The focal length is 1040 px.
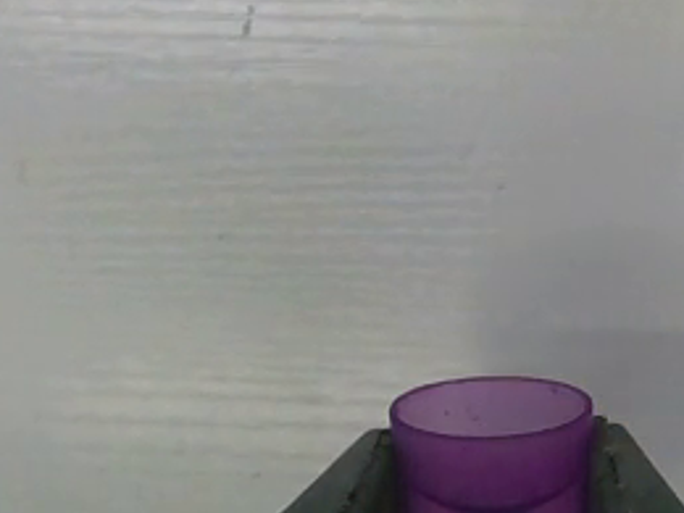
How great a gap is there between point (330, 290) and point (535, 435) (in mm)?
64

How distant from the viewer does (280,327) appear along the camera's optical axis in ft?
0.626

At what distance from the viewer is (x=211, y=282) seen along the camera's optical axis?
0.633 feet

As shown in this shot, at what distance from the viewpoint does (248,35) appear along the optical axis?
0.597ft

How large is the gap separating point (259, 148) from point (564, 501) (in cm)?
8.4

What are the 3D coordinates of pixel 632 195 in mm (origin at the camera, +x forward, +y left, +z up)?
(168, -48, 10)

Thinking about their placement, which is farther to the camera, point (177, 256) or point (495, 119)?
point (177, 256)

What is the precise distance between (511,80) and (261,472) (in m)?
0.086

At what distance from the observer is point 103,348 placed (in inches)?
7.95

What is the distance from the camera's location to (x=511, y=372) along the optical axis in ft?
0.590

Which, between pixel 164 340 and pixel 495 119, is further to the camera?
pixel 164 340

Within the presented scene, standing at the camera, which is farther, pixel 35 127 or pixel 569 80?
pixel 35 127

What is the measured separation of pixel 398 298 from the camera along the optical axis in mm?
183

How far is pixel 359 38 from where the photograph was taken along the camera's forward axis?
176 millimetres

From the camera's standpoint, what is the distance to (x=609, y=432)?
0.438 feet

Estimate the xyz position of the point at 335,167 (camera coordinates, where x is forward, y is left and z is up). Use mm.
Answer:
(182, 1, 15)

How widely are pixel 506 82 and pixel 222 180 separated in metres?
0.053

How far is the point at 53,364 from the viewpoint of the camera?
0.205 metres

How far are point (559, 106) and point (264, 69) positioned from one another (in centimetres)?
5.0

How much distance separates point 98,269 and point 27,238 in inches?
0.56

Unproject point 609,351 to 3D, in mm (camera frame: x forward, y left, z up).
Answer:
(174, -46, -16)
